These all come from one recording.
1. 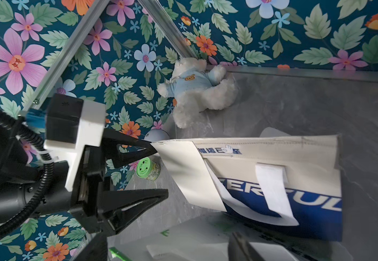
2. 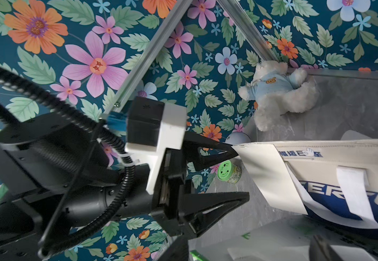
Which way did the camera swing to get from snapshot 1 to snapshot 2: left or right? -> Left
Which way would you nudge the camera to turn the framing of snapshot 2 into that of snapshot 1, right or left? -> Right
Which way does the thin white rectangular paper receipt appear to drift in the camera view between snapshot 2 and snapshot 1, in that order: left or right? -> Left
